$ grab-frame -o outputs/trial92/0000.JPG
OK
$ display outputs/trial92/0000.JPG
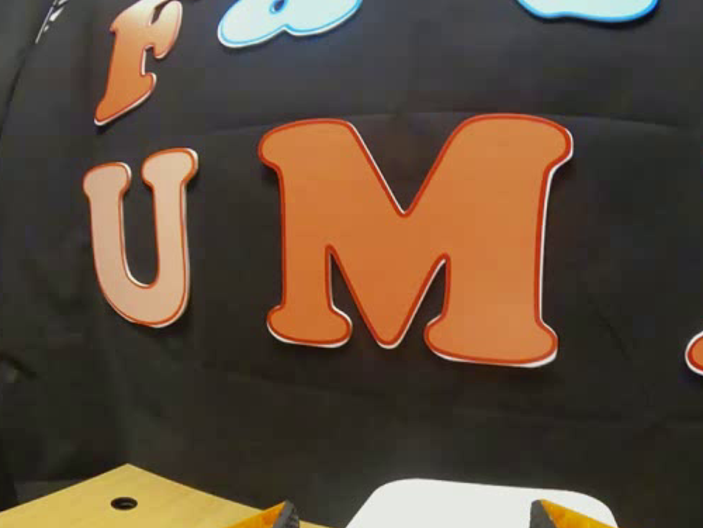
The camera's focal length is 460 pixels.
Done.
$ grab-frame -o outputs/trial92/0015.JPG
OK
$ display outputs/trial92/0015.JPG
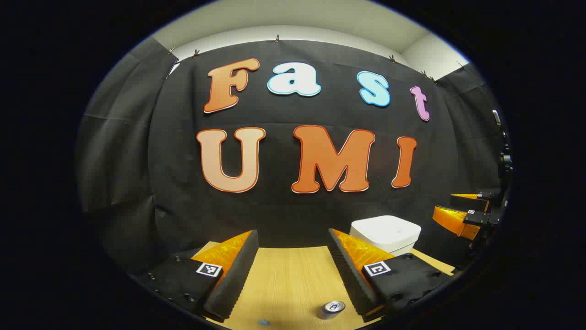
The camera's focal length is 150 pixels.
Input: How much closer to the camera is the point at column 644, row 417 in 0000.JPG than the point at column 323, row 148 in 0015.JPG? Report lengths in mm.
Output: 179
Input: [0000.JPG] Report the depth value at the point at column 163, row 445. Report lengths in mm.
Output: 642
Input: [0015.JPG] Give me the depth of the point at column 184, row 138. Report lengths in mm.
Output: 551
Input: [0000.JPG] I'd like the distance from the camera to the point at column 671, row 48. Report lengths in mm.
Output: 348
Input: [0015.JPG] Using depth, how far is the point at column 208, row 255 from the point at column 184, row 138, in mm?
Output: 698
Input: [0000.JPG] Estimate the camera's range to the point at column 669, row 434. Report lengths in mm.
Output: 363
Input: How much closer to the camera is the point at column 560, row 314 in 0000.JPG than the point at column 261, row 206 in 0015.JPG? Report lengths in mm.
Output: 161
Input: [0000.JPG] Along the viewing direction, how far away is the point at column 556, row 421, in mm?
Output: 414
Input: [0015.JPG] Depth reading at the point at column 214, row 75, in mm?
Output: 530
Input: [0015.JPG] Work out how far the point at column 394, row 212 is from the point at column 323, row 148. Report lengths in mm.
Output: 525
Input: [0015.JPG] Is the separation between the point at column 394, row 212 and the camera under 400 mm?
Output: No.
